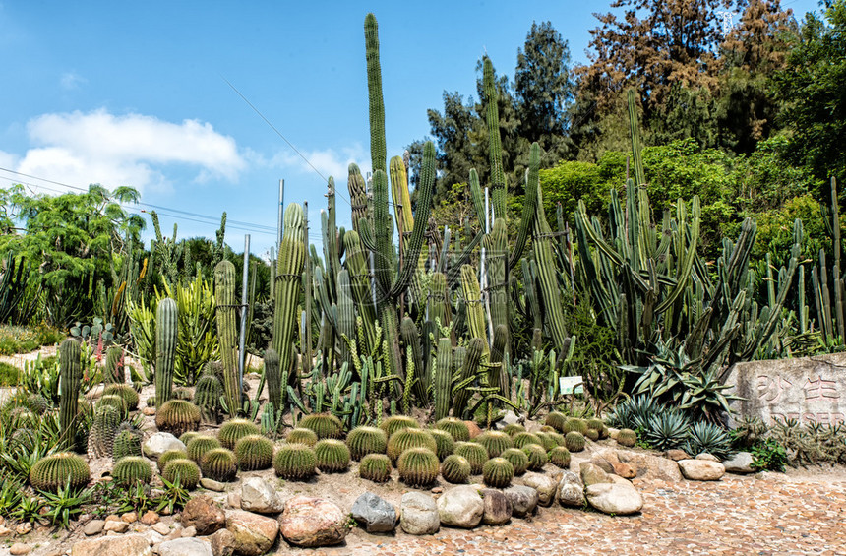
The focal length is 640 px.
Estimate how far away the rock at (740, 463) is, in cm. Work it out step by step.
Edge pixels: (723, 462), (753, 462)
Real span ≈ 30.4 cm
Span in the image = 753 − 723 = 30 px
Depth = focal length × real span ÷ span in the image = 640 × 30.4 ÷ 30 = 648.5 cm
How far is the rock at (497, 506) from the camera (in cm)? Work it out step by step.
Edge pixels: (497, 489), (497, 525)
Real span ≈ 26.7 cm
Span in the image = 525 − 489 = 36 px
Depth = focal length × real span ÷ span in the image = 640 × 26.7 ÷ 36 = 474.7 cm
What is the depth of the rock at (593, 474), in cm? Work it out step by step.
Edge pixels: (580, 474), (609, 474)
Real span ≈ 25.5 cm
Span in the image = 609 − 580 = 29 px
Depth = focal length × real span ÷ span in the image = 640 × 25.5 ÷ 29 = 562.8 cm
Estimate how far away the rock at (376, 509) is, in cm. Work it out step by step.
Edge pixels: (350, 512), (396, 512)
Real span ≈ 31.7 cm
Span in the image = 396 − 350 = 46 px
Depth = focal length × real span ÷ span in the image = 640 × 31.7 ÷ 46 = 441.0 cm
